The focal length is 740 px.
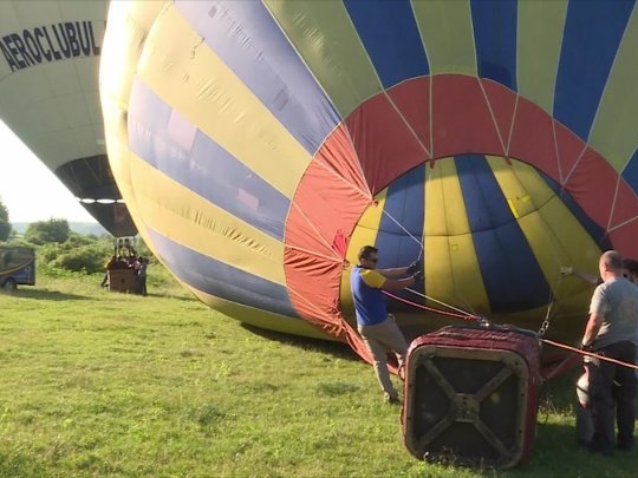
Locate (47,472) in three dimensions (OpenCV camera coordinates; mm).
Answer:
(-1382, 1195, 3847)

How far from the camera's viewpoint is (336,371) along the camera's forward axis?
635 centimetres

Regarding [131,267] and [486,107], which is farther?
[131,267]

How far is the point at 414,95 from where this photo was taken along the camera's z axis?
4.85 meters

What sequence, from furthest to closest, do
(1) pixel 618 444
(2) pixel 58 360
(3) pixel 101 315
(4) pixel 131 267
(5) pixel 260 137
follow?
(4) pixel 131 267 > (3) pixel 101 315 > (2) pixel 58 360 > (5) pixel 260 137 > (1) pixel 618 444

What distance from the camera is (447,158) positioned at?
189 inches

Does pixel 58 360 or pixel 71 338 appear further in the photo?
pixel 71 338

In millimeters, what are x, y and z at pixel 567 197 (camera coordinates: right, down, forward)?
(1620, -270, 4723)

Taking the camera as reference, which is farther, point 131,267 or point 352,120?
point 131,267

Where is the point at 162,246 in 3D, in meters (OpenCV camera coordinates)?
(-1.59, 0.07, 7.61)

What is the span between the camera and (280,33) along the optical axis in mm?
5339

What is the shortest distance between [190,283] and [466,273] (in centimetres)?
365

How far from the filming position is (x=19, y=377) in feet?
20.1

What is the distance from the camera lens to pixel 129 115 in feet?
23.8

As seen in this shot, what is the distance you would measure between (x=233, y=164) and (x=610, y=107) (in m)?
2.74

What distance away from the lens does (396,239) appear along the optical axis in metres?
4.97

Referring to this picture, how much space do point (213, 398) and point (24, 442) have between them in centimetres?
141

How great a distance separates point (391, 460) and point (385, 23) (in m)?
2.88

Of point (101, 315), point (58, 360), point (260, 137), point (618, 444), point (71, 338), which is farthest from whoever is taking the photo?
point (101, 315)

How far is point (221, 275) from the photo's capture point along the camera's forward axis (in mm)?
6565

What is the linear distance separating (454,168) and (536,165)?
53 centimetres

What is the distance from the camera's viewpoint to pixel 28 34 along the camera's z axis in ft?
65.2

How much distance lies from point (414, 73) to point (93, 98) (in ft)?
57.8
